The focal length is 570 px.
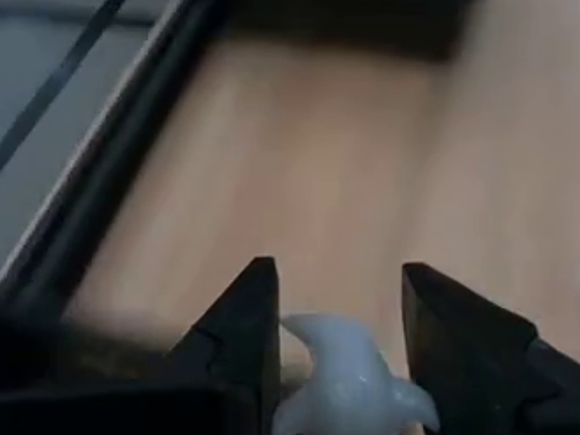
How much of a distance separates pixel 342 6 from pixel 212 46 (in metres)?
0.08

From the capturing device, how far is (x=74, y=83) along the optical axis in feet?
5.30

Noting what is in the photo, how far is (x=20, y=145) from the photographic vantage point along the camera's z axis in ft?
4.98

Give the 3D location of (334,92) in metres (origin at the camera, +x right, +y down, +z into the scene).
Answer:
(0.022, -0.061, 0.273)

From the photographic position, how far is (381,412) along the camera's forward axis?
0.08 meters

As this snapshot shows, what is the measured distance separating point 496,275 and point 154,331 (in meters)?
0.13

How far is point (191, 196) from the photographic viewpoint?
10.08 inches

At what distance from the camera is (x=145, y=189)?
0.864 feet

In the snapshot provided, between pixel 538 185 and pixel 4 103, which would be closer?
pixel 538 185

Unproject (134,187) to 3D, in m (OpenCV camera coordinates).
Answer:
(-0.070, -0.014, 0.264)

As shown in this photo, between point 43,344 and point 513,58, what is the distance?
23.3 centimetres

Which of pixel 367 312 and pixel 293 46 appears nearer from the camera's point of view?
pixel 367 312

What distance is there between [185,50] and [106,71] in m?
1.45

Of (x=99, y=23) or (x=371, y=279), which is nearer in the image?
(x=371, y=279)

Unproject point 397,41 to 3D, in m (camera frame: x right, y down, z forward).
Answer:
(0.055, -0.089, 0.283)

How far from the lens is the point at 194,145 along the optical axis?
27.2cm

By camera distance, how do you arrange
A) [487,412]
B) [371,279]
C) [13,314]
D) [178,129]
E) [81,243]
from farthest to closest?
[178,129] > [81,243] > [371,279] > [13,314] > [487,412]

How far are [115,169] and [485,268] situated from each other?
15.9 centimetres

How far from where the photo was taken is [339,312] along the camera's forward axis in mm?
214

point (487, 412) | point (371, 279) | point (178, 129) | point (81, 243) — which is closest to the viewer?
point (487, 412)

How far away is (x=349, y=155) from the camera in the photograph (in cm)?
25.1

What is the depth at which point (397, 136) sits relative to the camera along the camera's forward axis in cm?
25.2

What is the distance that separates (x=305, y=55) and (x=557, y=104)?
0.12 m
